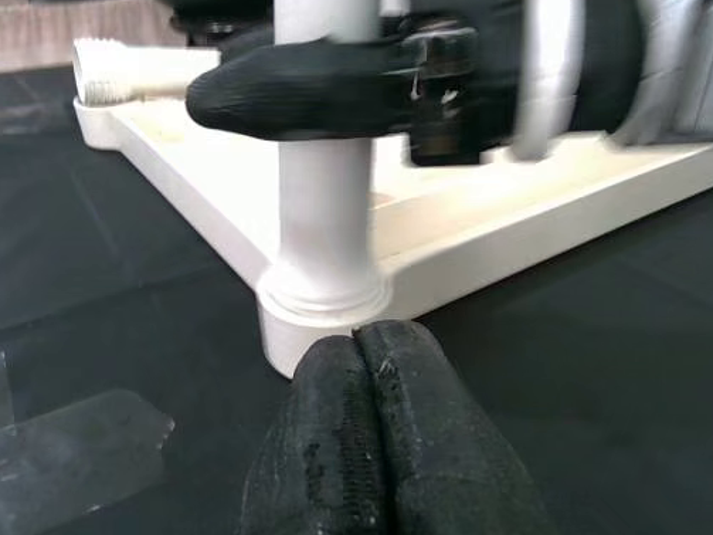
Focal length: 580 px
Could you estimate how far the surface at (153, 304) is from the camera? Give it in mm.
About 269 millimeters from the camera.
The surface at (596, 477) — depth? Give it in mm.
The depth is 193 millimeters.
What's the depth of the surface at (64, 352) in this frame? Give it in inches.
I'd estimate 9.3 inches.
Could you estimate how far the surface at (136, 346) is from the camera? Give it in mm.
Somewhere near 241 millimeters.
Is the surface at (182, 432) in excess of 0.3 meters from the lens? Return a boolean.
False
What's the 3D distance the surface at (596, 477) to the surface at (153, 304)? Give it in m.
It's about 0.200 meters.
